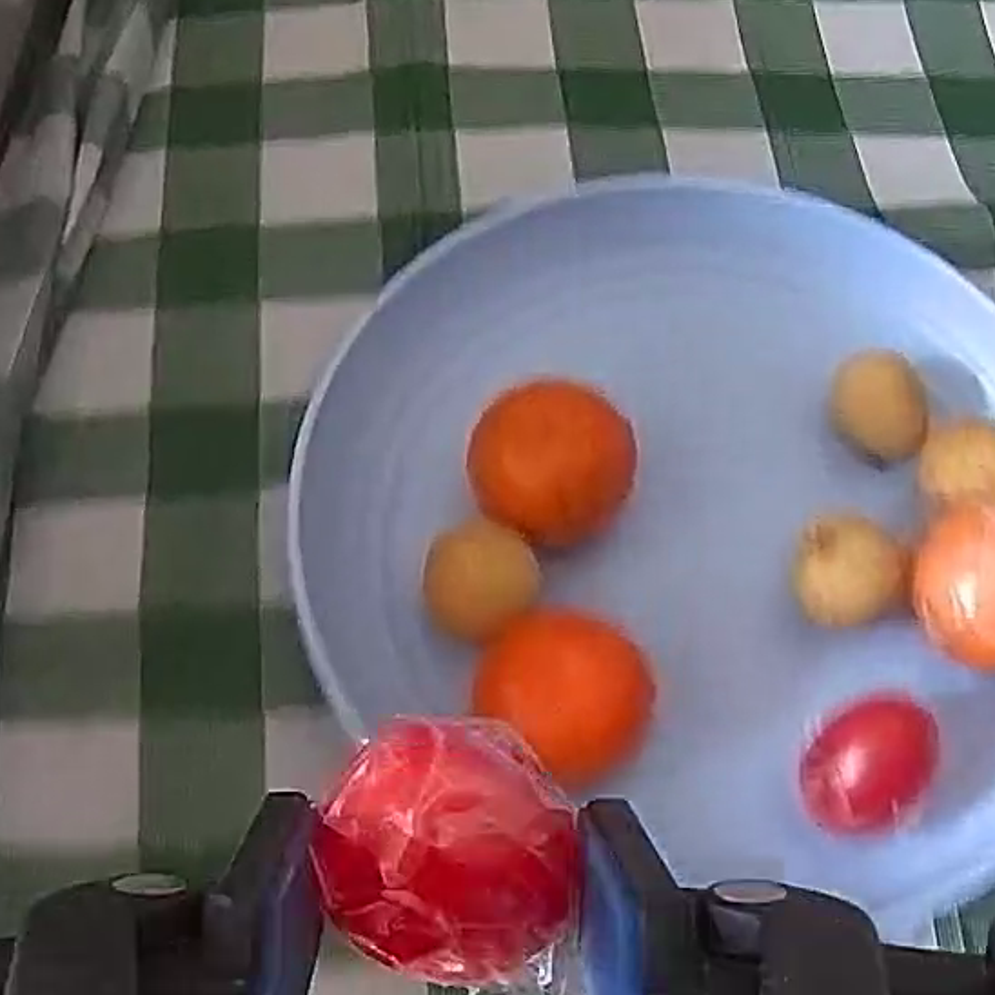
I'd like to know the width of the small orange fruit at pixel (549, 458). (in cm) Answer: 3.8 cm.
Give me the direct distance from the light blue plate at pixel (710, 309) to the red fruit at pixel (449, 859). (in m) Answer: 0.241 m.
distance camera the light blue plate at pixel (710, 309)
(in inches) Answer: 13.6 in.
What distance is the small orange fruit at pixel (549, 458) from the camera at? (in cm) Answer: 30.0 cm.
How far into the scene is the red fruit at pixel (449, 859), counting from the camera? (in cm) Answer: 12.8 cm.
